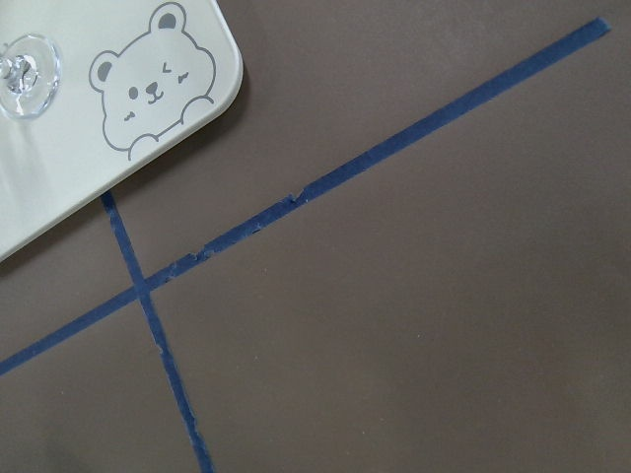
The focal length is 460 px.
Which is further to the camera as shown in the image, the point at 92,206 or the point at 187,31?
the point at 92,206

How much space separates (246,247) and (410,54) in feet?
0.51

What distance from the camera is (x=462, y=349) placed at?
25.2cm

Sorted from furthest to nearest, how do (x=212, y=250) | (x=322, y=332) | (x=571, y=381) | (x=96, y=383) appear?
(x=96, y=383)
(x=212, y=250)
(x=322, y=332)
(x=571, y=381)

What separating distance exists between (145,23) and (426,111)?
219 millimetres

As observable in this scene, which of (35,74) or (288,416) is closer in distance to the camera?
(288,416)

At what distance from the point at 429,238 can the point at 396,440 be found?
117mm

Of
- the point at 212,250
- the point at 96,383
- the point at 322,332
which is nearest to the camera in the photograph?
the point at 322,332

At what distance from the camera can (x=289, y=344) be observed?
0.28 meters

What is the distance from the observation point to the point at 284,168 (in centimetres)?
29.3

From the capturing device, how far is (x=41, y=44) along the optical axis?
0.37 meters

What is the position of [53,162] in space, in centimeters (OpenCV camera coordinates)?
(-20.6, -5.7, 35.6)

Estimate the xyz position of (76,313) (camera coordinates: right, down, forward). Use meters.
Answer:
(-0.181, 0.059, 0.343)

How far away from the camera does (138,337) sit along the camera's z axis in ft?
1.06

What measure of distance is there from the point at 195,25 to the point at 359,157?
15.4 centimetres

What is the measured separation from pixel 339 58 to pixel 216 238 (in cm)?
14.1

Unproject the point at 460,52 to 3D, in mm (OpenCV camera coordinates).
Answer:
(82, -104, 261)

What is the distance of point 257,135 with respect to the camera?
30.0 centimetres

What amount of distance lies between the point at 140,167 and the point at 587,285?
0.940 ft

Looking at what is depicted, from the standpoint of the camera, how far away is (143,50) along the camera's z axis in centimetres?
33.3

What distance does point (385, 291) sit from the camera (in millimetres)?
267

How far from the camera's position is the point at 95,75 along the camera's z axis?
0.35 meters

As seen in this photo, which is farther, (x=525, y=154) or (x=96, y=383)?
(x=96, y=383)
